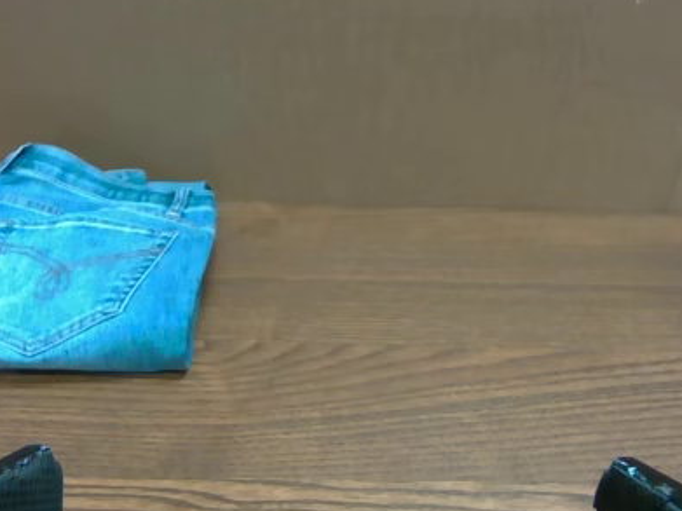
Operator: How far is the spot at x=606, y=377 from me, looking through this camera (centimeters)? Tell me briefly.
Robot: The camera is separated from the spot at x=606, y=377 by 37.9 cm.
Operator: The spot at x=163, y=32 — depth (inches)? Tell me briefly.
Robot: The spot at x=163, y=32 sits 20.8 in from the camera.
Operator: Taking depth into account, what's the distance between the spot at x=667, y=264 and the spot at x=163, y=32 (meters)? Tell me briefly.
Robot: The spot at x=667, y=264 and the spot at x=163, y=32 sit about 0.513 m from each other.
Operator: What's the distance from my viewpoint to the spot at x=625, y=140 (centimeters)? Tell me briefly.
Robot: The spot at x=625, y=140 has a depth from the camera of 58.9 cm.
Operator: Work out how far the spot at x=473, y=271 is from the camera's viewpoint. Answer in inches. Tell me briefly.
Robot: The depth of the spot at x=473, y=271 is 19.8 in.
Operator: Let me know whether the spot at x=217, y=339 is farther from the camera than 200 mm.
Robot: Yes.
